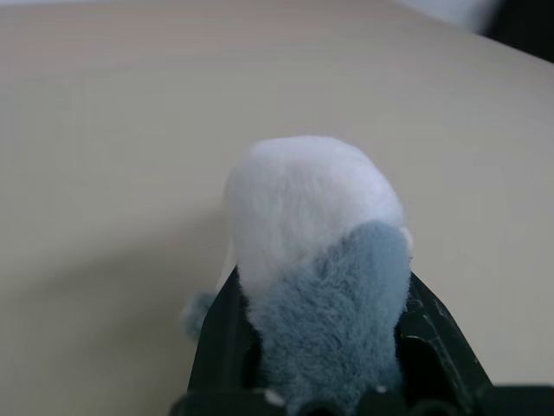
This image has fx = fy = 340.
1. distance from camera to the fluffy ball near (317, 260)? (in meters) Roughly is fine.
0.06 m
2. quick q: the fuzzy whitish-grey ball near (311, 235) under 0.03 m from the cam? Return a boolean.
false
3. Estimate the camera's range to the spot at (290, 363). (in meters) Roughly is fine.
0.06 m
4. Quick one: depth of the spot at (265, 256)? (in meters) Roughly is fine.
0.07 m
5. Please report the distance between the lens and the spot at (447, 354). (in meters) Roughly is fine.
0.06 m
